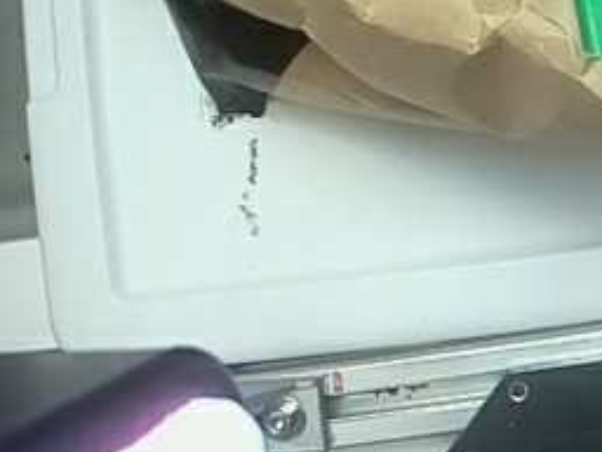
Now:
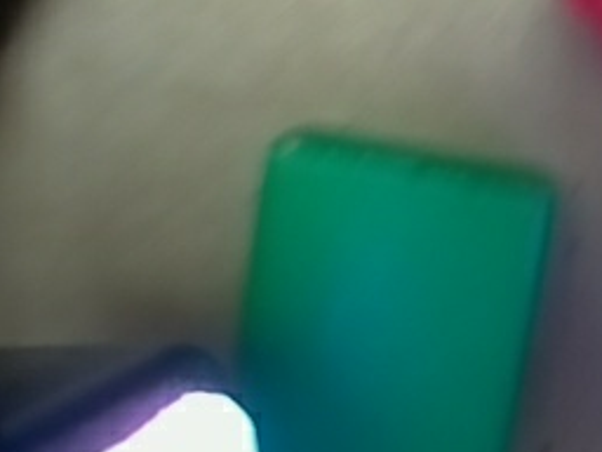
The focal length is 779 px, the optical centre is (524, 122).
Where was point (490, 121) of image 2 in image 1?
out of view
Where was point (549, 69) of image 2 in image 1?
out of view
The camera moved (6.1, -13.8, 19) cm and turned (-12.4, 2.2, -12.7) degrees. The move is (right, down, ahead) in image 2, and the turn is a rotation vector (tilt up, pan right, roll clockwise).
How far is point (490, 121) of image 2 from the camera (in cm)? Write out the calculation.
Same point in image 1: out of view, so can't triangulate
Depth ≈ 8.9 cm
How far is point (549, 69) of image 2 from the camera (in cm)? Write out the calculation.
Same point in image 1: out of view, so can't triangulate
Depth ≈ 8.9 cm
